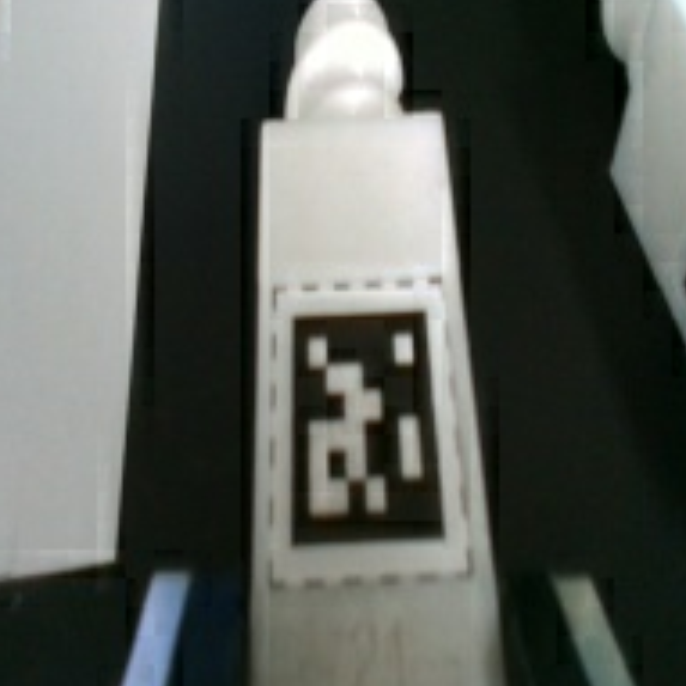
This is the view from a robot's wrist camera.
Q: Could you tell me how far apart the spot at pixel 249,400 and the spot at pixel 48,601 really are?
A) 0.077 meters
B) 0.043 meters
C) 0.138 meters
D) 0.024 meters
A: B)
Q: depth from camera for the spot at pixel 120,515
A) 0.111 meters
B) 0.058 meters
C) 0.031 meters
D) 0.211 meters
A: A)
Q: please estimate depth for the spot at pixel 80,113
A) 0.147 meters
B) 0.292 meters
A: A)
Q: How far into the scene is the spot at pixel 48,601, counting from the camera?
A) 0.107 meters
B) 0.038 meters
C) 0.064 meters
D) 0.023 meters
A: A)
